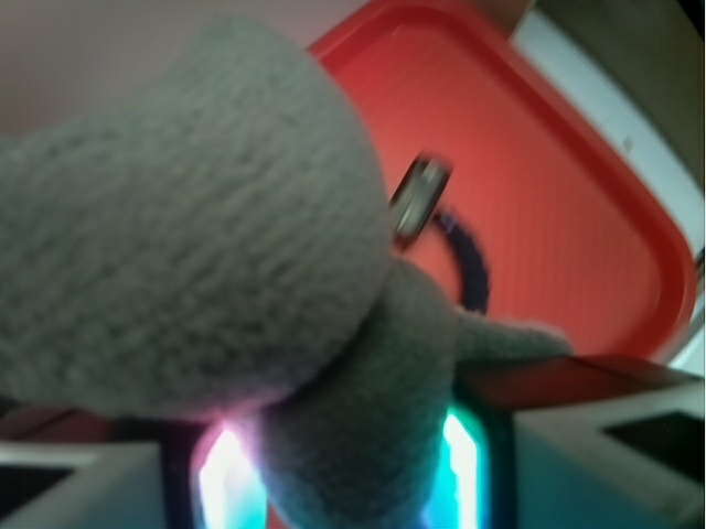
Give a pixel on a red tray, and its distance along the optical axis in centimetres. [574, 211], 23.4 centimetres
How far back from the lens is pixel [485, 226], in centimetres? 23.7 centimetres.
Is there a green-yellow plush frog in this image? Nope.
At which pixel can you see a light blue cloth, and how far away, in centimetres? Not in view.
